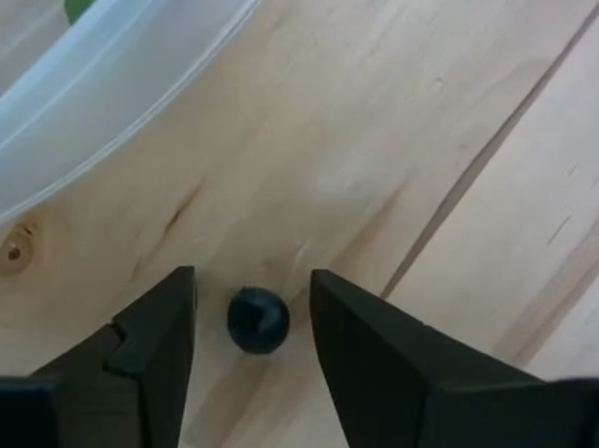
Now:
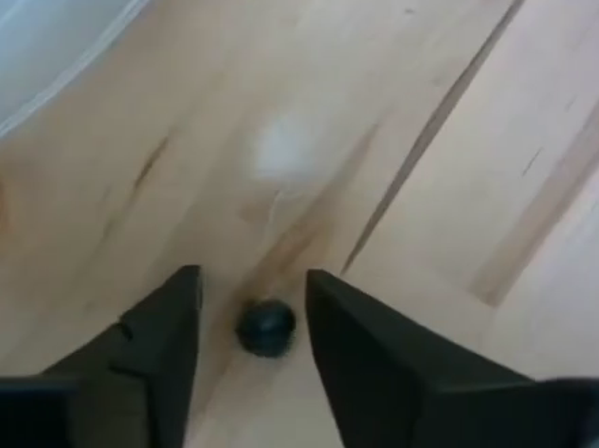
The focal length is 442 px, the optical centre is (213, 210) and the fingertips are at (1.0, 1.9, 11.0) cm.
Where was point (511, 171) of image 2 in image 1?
[535, 240]
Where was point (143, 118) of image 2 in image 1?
[176, 169]
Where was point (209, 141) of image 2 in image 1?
[237, 194]
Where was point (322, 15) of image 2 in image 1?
[353, 81]
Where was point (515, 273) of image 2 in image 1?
[540, 339]
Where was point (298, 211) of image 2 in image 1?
[321, 263]
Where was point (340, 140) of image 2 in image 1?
[364, 200]
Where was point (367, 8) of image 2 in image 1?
[397, 76]
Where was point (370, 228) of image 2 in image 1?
[390, 288]
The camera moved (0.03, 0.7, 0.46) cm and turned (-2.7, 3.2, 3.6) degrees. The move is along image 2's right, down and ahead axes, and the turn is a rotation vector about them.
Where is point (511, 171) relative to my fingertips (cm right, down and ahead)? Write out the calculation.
Match in image 1: (535, 240)
Lens distortion: small
Without the rotation = (535, 240) rotated by (2.7, -3.2, -3.6) degrees = (499, 200)
Parallax in y = 200 − 171 = 29 px
Pixels from centre = 200 − 210 = -10 px
Depth = (focal length × move down − pixels from centre × move ahead) / parallax = (442 × 0.7 − (-10) × 0.46) / 29 = (309.4 − (-4.6)) / 29 = 314 / 29 = 10.8 cm
Right of the camera = (x − centre x) × depth / focal length = (511 − 213) × 10.8 / 442 = 7.3 cm
Down from the camera = (y − centre y) × depth / focal length = (171 − 210) × 10.8 / 442 = -1.0 cm
From the fingertips = (right, down, depth) − fingertips = (7.3, -1.0, 10.8) − (1.0, 1.9, 11.0) = (6.3, -2.9, -0.2) cm
Between the fingers? no
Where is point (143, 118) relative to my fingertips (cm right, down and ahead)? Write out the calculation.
Match in image 1: (176, 169)
Lens distortion: small
Without the rotation = (176, 169) rotated by (2.7, -3.2, -3.6) degrees = (148, 151)
Parallax in y = 151 − 118 = 33 px
Pixels from centre = 151 − 210 = -59 px
Depth = (focal length × move down − pixels from centre × move ahead) / parallax = (442 × 0.7 − (-59) × 0.46) / 33 = (309.4 − (-27.14)) / 33 = 336.54 / 33 = 10.2 cm
Right of the camera = (x − centre x) × depth / focal length = (143 − 213) × 10.2 / 442 = -1.6 cm
Down from the camera = (y − centre y) × depth / focal length = (118 − 210) × 10.2 / 442 = -2.1 cm
From the fingertips = (right, down, depth) − fingertips = (-1.6, -2.1, 10.2) − (1.0, 1.9, 11.0) = (-2.6, -4.0, -0.8) cm
Between the fingers? no
